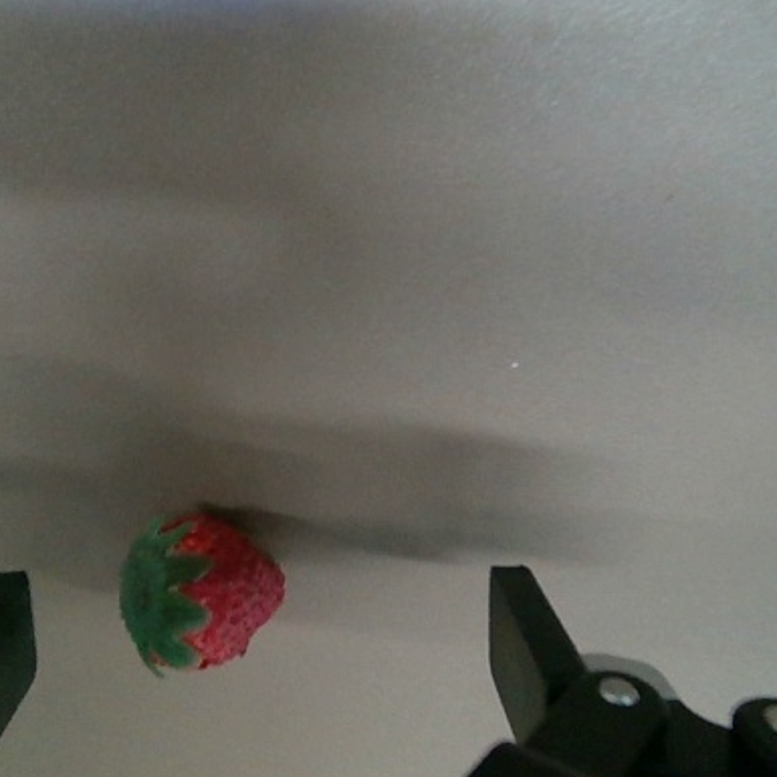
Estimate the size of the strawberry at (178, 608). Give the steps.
Physical span ≈ 3.0 cm
Edges: (138, 649), (247, 539)
Apparent span = √((247 - 138)² + (649 - 539)²) = 155 px
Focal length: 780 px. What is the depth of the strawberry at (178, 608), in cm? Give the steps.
Distance = focal length × physical span / apparent span = 780 × 3.0 / 155 = 15.1 cm
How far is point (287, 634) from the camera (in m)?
0.18
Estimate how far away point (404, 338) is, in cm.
15.3
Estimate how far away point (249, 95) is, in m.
0.14
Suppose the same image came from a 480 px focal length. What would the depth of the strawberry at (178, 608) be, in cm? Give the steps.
Distance = focal length × physical span / apparent span = 480 × 3.0 / 155 = 9.3 cm
